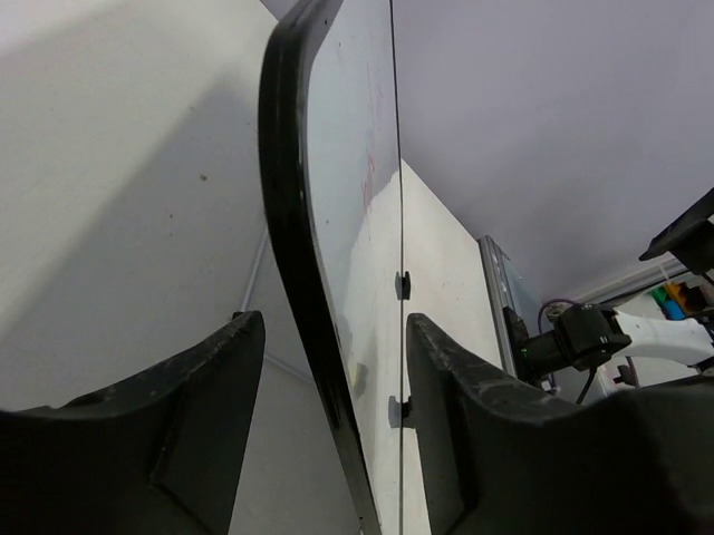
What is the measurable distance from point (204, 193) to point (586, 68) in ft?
2.103

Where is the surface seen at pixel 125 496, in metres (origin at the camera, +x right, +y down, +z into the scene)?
(-0.031, 0.032, 0.061)

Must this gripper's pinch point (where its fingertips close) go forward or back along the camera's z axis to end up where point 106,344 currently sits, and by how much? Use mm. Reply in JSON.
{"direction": "forward", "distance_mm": 72}

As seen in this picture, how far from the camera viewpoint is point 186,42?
0.412m

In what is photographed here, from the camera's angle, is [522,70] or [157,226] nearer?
[157,226]

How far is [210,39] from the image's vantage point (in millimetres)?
448

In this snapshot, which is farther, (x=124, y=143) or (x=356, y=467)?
(x=124, y=143)

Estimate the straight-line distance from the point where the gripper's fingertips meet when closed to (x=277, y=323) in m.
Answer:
0.182

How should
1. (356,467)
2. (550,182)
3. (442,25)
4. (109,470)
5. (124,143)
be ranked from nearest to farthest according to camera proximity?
(109,470) < (356,467) < (124,143) < (442,25) < (550,182)

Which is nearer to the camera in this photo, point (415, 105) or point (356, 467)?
point (356, 467)

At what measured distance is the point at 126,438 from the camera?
0.185ft

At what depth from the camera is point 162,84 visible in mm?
355

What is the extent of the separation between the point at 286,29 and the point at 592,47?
0.759 m

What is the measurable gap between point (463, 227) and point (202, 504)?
2.802 feet

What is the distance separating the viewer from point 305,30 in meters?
0.067

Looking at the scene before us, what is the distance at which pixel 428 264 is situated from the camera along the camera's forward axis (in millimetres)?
604

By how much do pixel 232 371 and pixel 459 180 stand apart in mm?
773

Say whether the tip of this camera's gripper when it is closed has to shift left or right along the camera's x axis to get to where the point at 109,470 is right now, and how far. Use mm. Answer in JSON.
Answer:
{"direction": "left", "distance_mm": 25}

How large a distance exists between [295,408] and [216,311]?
84mm

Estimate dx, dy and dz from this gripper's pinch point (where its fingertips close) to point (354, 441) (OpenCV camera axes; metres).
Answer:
(0.007, 0.021, -0.053)

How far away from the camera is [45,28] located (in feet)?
0.951

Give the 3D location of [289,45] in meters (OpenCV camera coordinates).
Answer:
(-0.008, -0.033, 0.063)

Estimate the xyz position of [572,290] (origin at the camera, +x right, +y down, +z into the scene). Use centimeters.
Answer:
(50.8, 4.2, 98.6)

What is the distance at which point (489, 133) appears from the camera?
2.467ft

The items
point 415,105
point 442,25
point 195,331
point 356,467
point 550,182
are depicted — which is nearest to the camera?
point 356,467

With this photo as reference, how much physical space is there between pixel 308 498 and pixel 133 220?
205mm

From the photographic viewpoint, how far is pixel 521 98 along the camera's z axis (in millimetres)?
710
